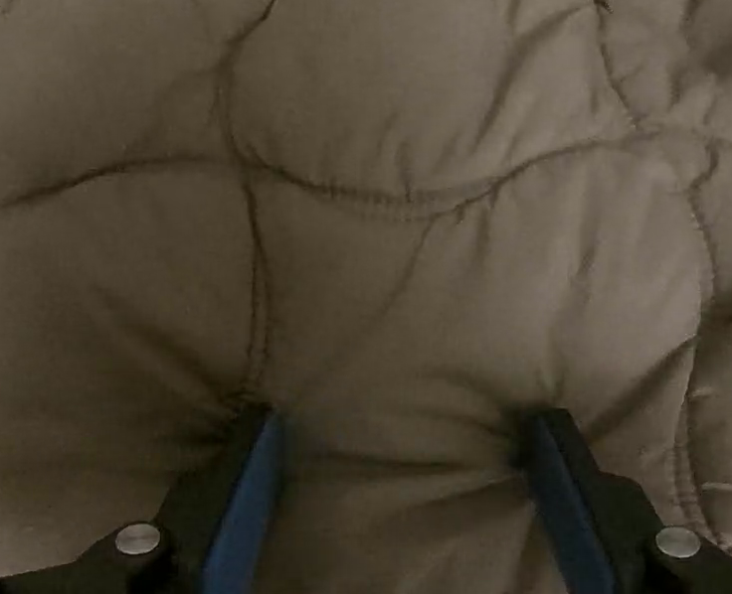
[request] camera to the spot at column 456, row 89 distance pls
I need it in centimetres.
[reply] ~13.4 centimetres
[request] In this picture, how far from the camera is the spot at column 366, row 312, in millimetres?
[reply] ~123 millimetres
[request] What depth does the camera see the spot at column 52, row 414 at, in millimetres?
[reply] ~118 millimetres
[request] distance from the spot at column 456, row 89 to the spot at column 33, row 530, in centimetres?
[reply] ~13.6 centimetres
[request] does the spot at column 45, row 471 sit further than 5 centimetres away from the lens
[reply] Yep
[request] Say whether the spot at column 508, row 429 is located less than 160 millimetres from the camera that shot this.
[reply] Yep
